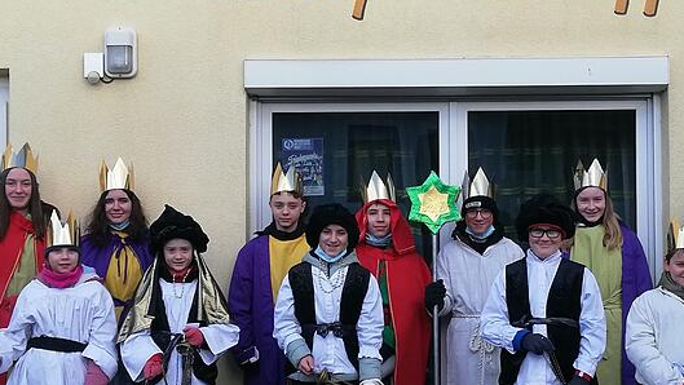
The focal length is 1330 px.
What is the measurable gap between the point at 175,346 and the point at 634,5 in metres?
3.01

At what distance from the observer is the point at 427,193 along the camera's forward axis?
668 cm

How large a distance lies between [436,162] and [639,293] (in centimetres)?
138

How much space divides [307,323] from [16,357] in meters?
1.37

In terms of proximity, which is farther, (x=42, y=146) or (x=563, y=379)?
(x=42, y=146)

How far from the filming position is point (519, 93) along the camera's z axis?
7260 millimetres

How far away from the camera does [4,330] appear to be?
6.27 metres

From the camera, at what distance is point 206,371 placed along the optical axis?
6.30 meters

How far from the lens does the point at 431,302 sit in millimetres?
6481

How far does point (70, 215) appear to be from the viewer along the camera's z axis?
6.50 meters

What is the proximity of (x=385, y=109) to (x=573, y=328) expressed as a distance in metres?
1.93

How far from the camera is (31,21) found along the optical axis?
7120mm

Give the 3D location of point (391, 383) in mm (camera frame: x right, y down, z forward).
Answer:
(248, 963, 6694)

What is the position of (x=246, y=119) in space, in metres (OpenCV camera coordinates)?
(-0.51, -0.39, 7.12)

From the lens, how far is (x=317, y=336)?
628cm

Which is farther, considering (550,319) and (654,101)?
(654,101)

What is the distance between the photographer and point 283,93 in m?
7.19

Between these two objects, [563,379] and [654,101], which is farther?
[654,101]

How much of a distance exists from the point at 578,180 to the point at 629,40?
0.79 metres

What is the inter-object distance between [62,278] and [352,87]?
1.86 meters

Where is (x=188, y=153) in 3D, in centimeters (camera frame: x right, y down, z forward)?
(-82, -21, 709)
